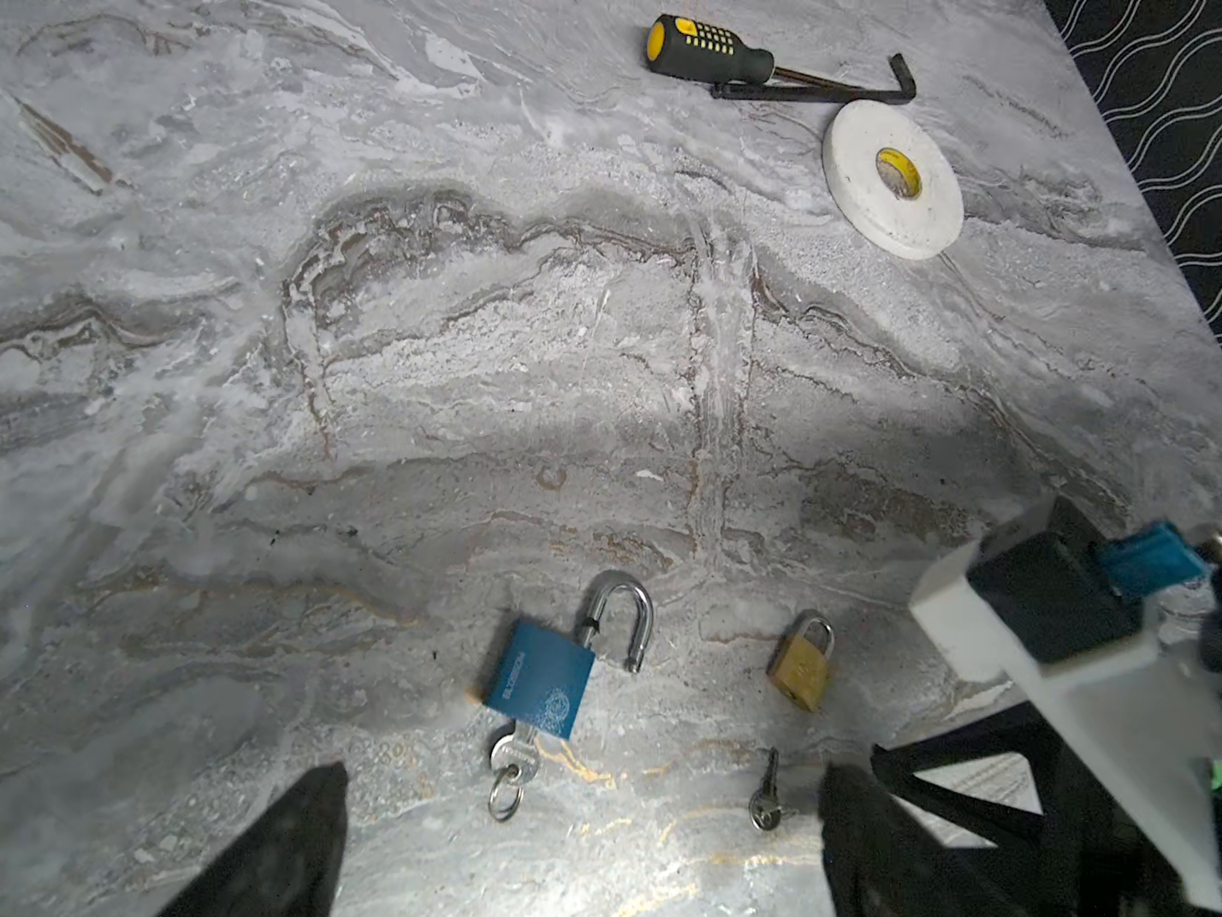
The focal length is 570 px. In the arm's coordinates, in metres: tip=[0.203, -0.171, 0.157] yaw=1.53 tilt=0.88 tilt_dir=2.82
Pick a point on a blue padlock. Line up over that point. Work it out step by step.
Blue padlock: pixel (538, 666)
Where the gripper would land: (462, 758)
Error right in the image ≈ 0.026 m
Error up in the image ≈ 0.032 m
Image right, in the arm's axes = (cos(yaw), sin(yaw)) = (cos(1.53), sin(1.53)) = (0.041, 0.999)
Image up, in the arm's axes = (-sin(yaw), cos(yaw)) = (-0.999, 0.041)
Move = error right * image right + error up * image up = 0.026 * (0.041, 0.999) + 0.032 * (-0.999, 0.041) = (-0.031, 0.027) m
Goal = tip + move = (0.203, -0.171) + (-0.031, 0.027) = (0.172, -0.144) m
Length of the move = sqrt((-0.031)^2 + 0.027^2) = 0.041 m
Already lined up (within 0.02 m)? 0.041 >= 0.02, so no
